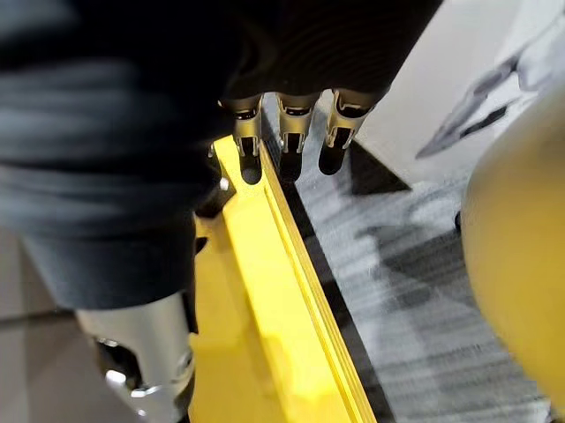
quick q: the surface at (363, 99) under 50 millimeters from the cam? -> no
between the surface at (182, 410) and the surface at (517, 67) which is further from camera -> the surface at (517, 67)
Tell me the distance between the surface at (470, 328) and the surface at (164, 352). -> 605 millimeters
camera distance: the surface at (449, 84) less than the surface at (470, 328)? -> yes
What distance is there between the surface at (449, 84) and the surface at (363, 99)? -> 186 millimeters
